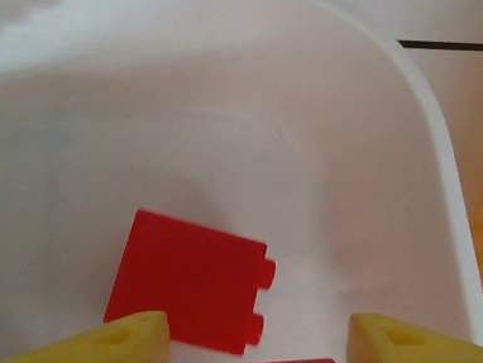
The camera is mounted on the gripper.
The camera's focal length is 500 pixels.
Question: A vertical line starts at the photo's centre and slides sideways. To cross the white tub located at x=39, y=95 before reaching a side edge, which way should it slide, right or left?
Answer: left

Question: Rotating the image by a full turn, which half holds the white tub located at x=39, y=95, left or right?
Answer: left

